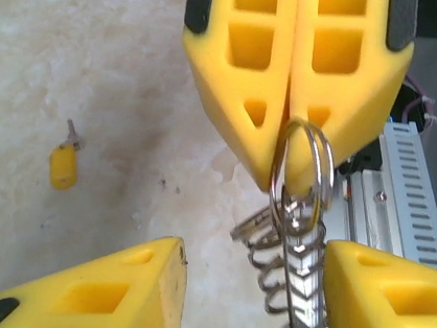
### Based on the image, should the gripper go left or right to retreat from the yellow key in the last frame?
Right

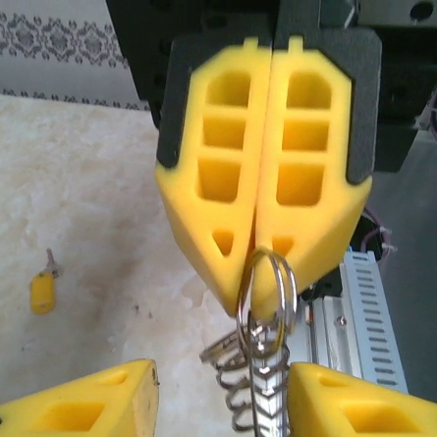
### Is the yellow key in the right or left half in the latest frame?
Left

